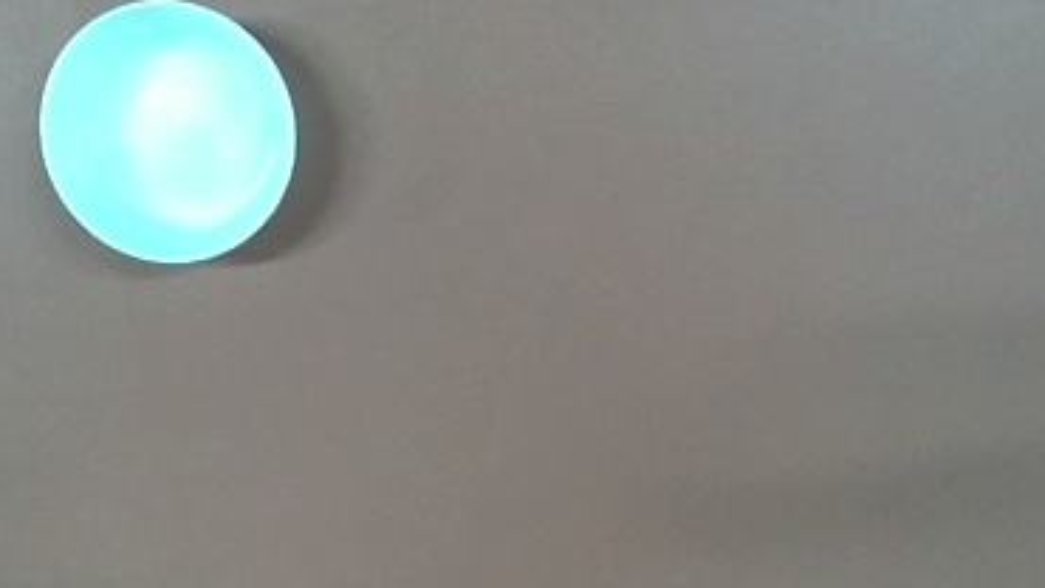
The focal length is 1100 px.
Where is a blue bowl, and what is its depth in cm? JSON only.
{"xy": [170, 134], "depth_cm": 54.4}
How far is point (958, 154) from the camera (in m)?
0.548
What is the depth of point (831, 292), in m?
0.564
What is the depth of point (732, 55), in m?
0.538
